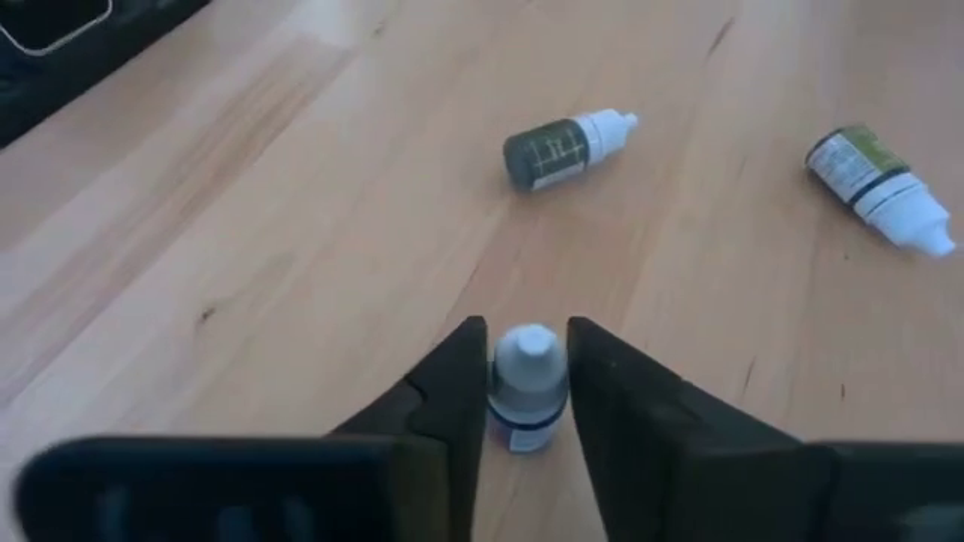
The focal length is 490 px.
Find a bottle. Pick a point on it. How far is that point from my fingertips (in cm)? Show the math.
Where the fingertips would meet: pixel (526, 353), depth ≈ 10.9 cm
Bottle: pixel (550, 152), depth ≈ 15.6 cm
Ahead = object depth - fingertip depth = 15.6 - 10.9 = 4.7 cm
Right of the fingertips ≈ 1.2 cm
Down from the fingertips ≈ -5.6 cm
Straight-line distance = sqrt(ahead^2 + right^2 + down^2) = sqrt(4.7^2 + 1.2^2 + (-5.6)^2) = 7.4 cm
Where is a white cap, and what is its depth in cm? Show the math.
Location: (912, 219)
Edges: (891, 197), (940, 256)
Size in the image = sqrt((940 - 891)^2 + (256 - 197)^2) = 77 px
True size ≈ 2.1 cm
Depth = focal length * true size / size in the image = 490 * 2.1 / 77 = 13.4 cm
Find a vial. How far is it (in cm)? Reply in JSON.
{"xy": [530, 371], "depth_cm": 8.8}
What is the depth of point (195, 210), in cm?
16.4
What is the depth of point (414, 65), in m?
0.20
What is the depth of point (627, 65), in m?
0.20
